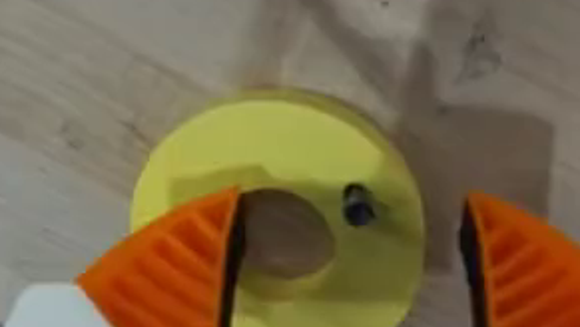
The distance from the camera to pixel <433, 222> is 23 centimeters.
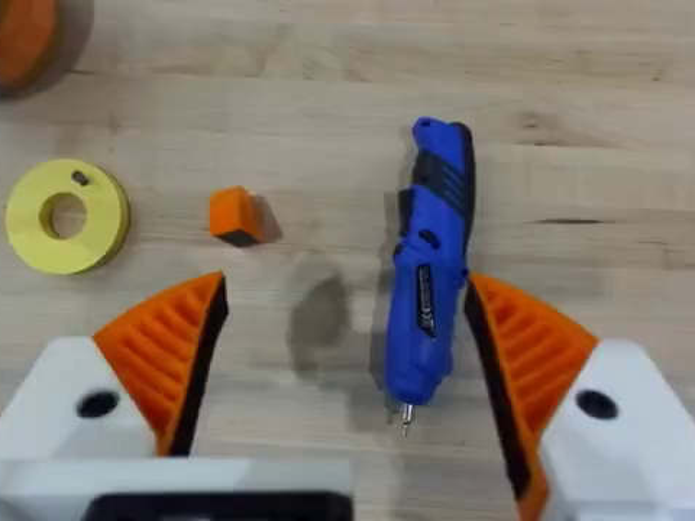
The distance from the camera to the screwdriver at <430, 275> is 37 centimeters.
